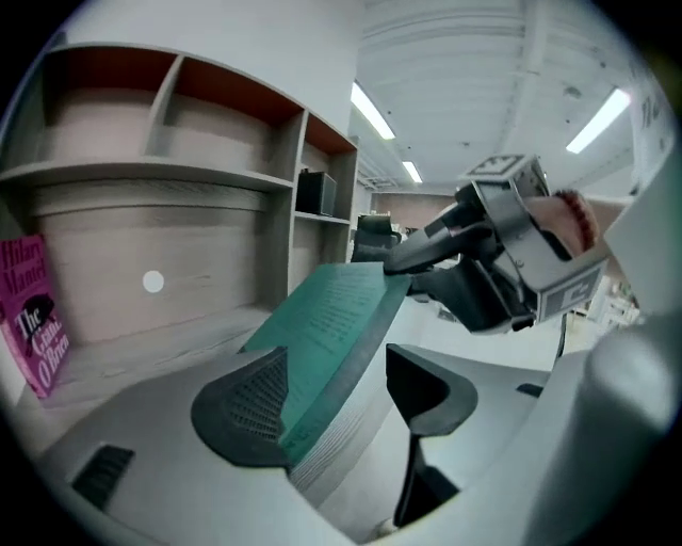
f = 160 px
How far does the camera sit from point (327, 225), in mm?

617 mm or so.

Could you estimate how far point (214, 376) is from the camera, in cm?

Estimated at 4.7 cm.

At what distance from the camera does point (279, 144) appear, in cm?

Somewhere near 36.4 cm.

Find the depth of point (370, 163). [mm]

That's 3528 mm.

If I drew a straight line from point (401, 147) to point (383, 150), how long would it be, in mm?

Best guess: 396 mm.

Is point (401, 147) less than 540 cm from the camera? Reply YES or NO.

YES

